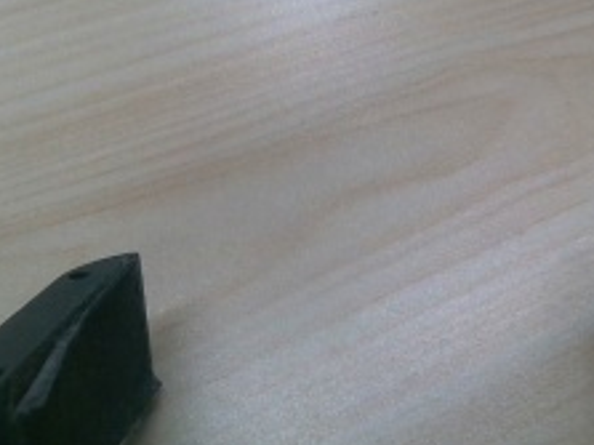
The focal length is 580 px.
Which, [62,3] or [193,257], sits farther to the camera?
[62,3]

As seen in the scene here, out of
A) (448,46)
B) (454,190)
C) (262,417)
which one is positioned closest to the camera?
(262,417)

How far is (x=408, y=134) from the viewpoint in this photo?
13.5cm

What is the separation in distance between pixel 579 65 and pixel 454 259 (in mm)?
64

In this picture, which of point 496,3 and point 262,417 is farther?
point 496,3

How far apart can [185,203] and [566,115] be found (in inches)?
3.58

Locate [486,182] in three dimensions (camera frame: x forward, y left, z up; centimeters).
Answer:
(12.8, -4.2, 0.9)

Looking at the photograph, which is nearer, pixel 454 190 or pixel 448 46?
pixel 454 190

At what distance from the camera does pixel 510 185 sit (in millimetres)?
127

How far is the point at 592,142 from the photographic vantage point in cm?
13.1

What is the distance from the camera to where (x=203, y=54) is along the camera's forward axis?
0.490 ft

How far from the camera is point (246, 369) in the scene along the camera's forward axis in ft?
0.360

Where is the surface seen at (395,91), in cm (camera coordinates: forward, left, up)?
(14.1, -2.4, 3.2)

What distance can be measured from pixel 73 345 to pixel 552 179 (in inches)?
4.11

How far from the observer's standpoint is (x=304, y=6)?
0.156 m

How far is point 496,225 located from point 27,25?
5.09 inches

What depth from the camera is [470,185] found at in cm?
12.8

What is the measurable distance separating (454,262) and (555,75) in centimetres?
5.9

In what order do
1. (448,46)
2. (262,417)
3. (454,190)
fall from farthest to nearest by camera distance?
(448,46), (454,190), (262,417)

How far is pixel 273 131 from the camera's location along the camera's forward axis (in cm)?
13.7

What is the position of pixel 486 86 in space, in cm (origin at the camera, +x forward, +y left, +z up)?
(14.1, -4.6, 3.3)

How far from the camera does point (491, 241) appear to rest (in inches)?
4.74
